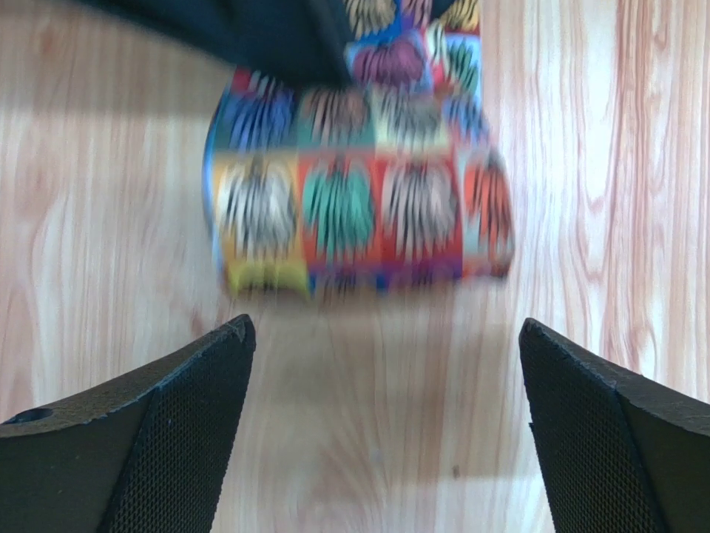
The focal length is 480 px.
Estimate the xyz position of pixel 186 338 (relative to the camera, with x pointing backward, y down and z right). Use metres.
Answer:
(-0.162, 0.024, -0.055)

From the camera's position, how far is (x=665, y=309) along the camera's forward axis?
15.7 cm

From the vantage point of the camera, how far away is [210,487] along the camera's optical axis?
0.383ft

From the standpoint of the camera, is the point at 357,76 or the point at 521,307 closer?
the point at 357,76

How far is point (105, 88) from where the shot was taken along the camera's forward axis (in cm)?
16.5

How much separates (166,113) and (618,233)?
0.158 metres

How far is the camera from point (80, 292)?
163mm

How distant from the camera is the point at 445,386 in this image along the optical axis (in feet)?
0.522

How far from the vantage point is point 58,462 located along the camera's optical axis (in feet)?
0.211

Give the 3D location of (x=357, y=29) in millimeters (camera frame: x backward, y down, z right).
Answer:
(-141, -69, 1)

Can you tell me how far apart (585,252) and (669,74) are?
6.9 cm

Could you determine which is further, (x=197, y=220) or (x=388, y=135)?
(x=197, y=220)

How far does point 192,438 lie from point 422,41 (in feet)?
0.402

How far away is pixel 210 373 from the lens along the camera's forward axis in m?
0.115

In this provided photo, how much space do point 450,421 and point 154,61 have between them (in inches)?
6.13

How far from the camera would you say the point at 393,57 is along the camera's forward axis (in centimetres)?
13.9

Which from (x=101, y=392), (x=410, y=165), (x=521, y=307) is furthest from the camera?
(x=521, y=307)
